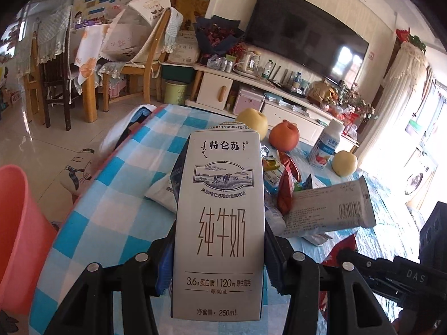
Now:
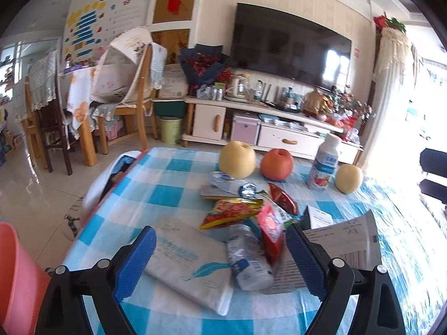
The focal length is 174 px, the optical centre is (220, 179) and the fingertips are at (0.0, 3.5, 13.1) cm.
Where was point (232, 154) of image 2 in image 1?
[250, 119]
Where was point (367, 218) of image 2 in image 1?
[361, 182]
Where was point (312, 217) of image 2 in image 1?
[314, 184]
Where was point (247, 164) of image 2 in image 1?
[261, 130]
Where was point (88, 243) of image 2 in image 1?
[107, 184]
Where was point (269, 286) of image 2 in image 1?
[282, 231]
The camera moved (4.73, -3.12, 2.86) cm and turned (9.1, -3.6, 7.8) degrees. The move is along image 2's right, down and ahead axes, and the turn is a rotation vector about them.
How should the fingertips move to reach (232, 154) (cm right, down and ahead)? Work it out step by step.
Match in image 1: (250, 119)
Lens distortion: small
With the camera's turn undone = (250, 119) rotated by (-9.1, 3.6, -7.8) degrees = (253, 144)
Disparity in x = 253 - 232 = 21 px
Pixels from centre = 253 - 220 = 33 px
Depth = (focal length × move right - pixels from centre × move ahead) / disparity = (174 × 4.73 - 33 × 2.86) / 21 = (823.02 - 94.38) / 21 = 728.64 / 21 = 34.7 cm
Right of the camera ≈ 2.5 cm
Down from the camera ≈ -5.1 cm
From the fingertips = (right, down, depth) - fingertips = (2.5, -5.1, 34.7) - (0.0, 3.5, 13.1) = (2.5, -8.6, 21.6) cm
Between the fingers? no
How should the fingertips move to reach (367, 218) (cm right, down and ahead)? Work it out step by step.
Match in image 1: (361, 182)
Lens distortion: too large to triangulate
Depth ≈ 14.7 cm
Right of the camera ≈ 17.5 cm
Down from the camera ≈ 4.7 cm
From the fingertips = (right, down, depth) - fingertips = (17.5, 4.7, 14.7) - (0.0, 3.5, 13.1) = (17.5, 1.2, 1.6) cm
Between the fingers? no
